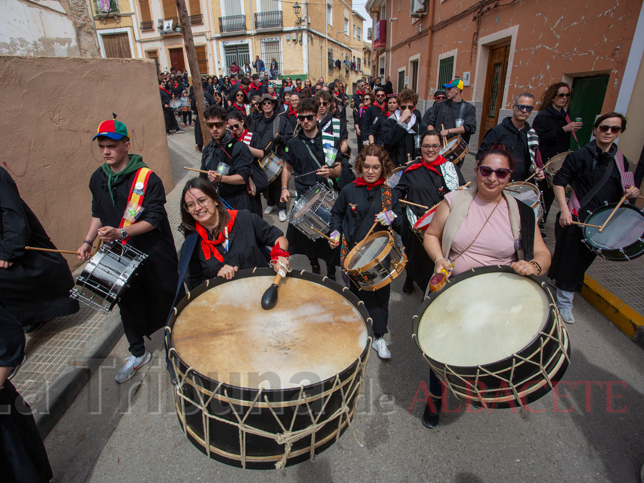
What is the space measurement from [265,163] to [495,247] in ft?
13.8

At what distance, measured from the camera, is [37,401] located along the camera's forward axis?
8.97 ft

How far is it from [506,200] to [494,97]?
975 cm

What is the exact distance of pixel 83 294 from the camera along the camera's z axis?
259 centimetres

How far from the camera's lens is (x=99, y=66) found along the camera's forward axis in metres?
5.39

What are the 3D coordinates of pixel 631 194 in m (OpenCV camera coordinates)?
(2.88, -0.43, 3.33)

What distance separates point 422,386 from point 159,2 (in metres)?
38.3

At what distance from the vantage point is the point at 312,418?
1.47 meters

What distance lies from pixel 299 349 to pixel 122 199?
2.14 metres

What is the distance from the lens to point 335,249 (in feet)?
13.3

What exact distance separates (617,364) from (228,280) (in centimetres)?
347

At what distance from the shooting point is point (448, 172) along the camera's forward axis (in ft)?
12.8

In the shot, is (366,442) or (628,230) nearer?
(366,442)

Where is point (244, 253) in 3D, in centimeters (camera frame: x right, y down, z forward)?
(-58, 9, 263)

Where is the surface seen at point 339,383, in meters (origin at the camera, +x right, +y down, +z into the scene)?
(0.07, 0.60, 1.50)

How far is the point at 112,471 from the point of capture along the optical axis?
2.36 meters

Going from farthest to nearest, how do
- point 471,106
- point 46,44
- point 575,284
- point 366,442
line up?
point 471,106
point 46,44
point 575,284
point 366,442

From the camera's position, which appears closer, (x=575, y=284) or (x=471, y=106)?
(x=575, y=284)

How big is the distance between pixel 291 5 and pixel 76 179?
32841 millimetres

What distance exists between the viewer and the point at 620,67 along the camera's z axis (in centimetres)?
567

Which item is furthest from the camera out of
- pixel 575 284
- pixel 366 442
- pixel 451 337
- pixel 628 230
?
pixel 575 284

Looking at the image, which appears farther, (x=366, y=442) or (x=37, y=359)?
(x=37, y=359)

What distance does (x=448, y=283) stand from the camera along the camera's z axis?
7.14ft
